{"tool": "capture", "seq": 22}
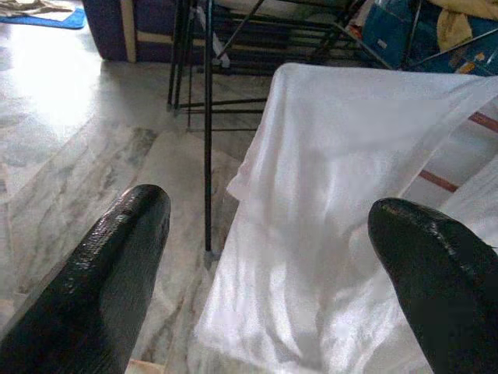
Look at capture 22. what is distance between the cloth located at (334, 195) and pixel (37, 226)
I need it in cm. 91.5 cm
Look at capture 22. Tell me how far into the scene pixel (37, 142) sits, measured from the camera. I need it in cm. 116.7 cm
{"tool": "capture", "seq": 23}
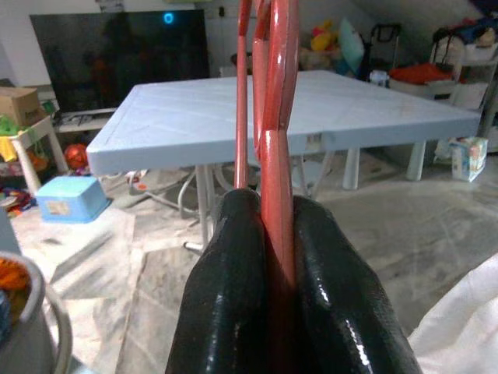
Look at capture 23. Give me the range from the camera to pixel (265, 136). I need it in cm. 8.9 cm
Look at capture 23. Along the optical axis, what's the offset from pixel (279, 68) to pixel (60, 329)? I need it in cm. 45.4 cm
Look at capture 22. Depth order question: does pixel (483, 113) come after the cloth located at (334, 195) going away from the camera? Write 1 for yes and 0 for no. 0
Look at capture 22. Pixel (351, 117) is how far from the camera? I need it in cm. 34.1 cm
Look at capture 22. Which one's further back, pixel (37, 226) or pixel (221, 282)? Pixel (37, 226)
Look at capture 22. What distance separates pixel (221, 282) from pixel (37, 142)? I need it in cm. 105.8 cm
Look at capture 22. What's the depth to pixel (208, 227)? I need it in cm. 86.5 cm
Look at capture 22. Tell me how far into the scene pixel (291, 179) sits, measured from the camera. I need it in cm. 40.4 cm
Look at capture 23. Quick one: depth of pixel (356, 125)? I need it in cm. 58.2 cm
